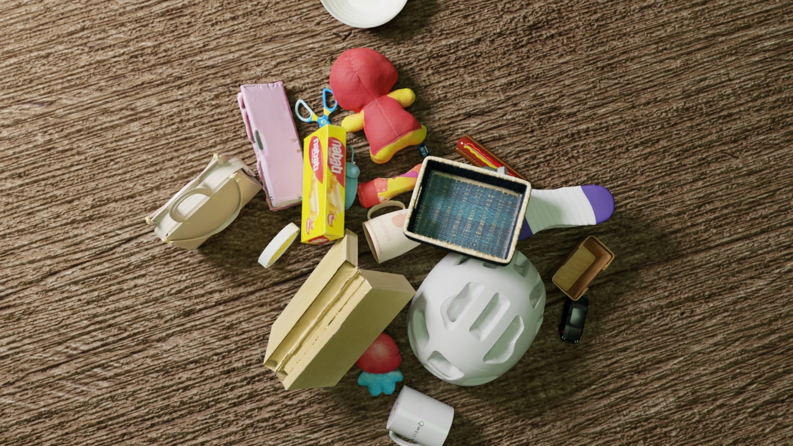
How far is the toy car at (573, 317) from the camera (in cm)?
106.7
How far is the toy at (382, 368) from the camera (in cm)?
105.0
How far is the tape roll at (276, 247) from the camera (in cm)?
103.3
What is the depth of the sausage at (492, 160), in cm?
107.1
